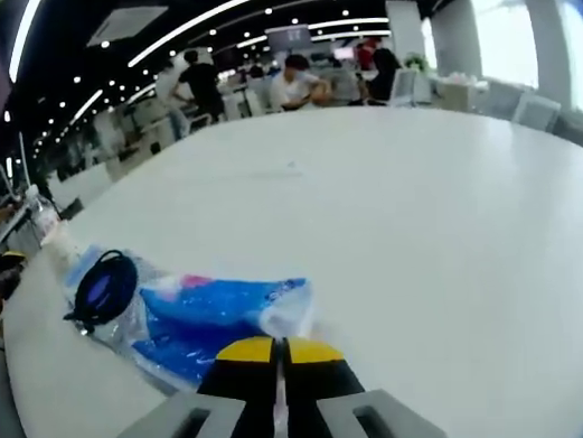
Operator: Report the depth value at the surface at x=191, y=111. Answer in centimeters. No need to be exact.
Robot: From where the picture was taken, the surface at x=191, y=111 is about 270 cm away.
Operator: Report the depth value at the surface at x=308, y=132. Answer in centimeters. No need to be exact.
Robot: The surface at x=308, y=132 has a depth from the camera of 59 cm.
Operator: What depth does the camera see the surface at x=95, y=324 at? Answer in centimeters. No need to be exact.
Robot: The distance from the camera to the surface at x=95, y=324 is 18 cm.
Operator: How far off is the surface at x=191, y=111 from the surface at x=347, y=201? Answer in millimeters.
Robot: The real-world distance between the surface at x=347, y=201 and the surface at x=191, y=111 is approximately 3101 mm.
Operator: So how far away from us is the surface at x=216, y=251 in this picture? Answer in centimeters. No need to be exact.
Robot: Along the camera's viewing axis, the surface at x=216, y=251 is 26 cm out.
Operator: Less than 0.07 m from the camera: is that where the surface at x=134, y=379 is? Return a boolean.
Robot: false
